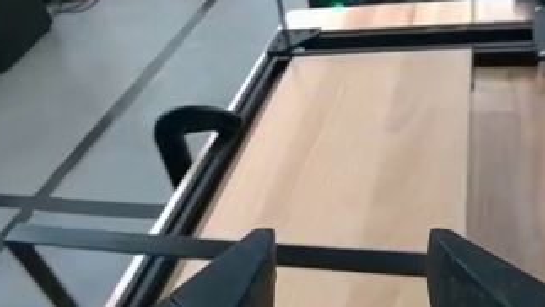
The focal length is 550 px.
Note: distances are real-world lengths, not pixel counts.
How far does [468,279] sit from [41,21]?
3.93 m

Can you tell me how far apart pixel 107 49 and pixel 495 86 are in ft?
9.73

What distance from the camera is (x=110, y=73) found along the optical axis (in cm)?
296.8

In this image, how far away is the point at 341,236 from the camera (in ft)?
1.28

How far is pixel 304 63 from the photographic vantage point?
24.04 inches

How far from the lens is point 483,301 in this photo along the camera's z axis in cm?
7.7

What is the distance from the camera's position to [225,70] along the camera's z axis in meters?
2.69

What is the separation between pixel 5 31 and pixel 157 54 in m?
1.01

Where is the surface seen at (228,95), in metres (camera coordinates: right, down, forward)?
(-0.192, -0.261, 2.484)

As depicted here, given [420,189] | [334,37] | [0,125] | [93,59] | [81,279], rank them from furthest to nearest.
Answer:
[93,59] → [0,125] → [81,279] → [334,37] → [420,189]

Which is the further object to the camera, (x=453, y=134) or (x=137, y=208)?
(x=137, y=208)

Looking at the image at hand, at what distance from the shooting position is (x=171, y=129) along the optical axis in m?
0.59

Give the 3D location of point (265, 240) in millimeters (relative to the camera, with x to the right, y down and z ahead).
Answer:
(-1, 16, 99)

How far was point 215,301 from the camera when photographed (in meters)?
0.07

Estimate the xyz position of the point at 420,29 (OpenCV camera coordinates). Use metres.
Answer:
(0.185, -0.154, 0.671)

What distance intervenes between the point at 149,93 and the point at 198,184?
2.23 metres

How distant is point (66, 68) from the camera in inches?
123.47

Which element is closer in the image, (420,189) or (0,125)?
(420,189)

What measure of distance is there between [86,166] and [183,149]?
1809 mm

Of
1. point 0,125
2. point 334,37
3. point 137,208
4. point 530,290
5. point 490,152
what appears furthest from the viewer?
point 0,125

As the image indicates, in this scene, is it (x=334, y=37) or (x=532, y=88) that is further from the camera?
(x=334, y=37)

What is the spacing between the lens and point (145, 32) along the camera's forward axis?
329.7 cm

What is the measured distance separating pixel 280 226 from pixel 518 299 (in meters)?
0.34
